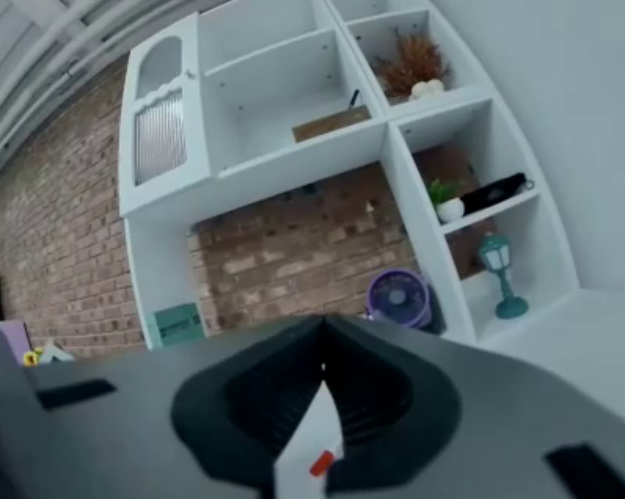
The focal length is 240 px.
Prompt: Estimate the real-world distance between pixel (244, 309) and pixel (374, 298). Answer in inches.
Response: About 17.8 in

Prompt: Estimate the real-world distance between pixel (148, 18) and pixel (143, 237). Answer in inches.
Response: About 52.6 in

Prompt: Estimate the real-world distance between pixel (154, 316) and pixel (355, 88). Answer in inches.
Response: About 29.7 in

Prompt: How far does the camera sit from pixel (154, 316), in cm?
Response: About 52.2 cm

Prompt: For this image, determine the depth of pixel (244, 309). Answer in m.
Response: About 0.807 m

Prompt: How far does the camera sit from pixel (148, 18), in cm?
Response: About 78.1 cm

